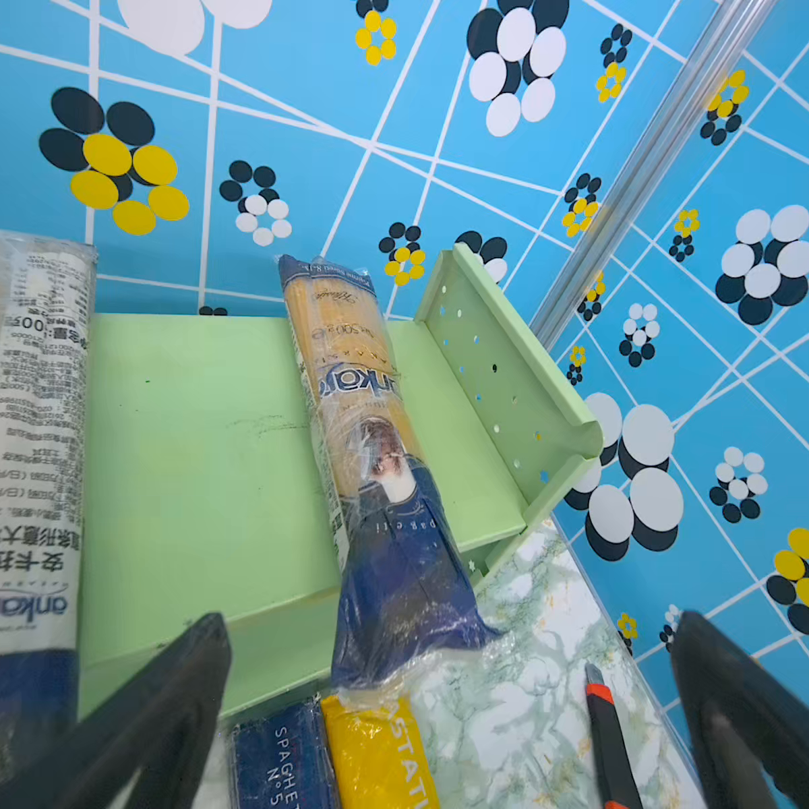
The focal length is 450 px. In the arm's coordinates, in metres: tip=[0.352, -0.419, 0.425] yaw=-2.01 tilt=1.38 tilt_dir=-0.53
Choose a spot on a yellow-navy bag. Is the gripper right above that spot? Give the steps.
Yellow-navy bag: pixel (368, 449)
Where the gripper would land: (301, 794)
Error right in the picture ≈ -0.003 m
Error up in the picture ≈ 0.129 m
Picture right, in the arm's axes = (cos(yaw), sin(yaw)) = (cos(-2.01), sin(-2.01)) = (-0.425, -0.905)
Picture up, in the arm's axes = (-sin(yaw), cos(yaw)) = (0.905, -0.425)
Move = error right × picture right + error up × picture up = -0.003 × (-0.425, -0.905) + 0.129 × (0.905, -0.425) = (0.118, -0.052) m
New position = tip + move = (0.352, -0.419) + (0.118, -0.052) = (0.470, -0.471) m
Distance to move = √(0.118² + (-0.052)²) = 0.129 m
Lined up (within 0.02 m)? 0.129 ≥ 0.02, so no
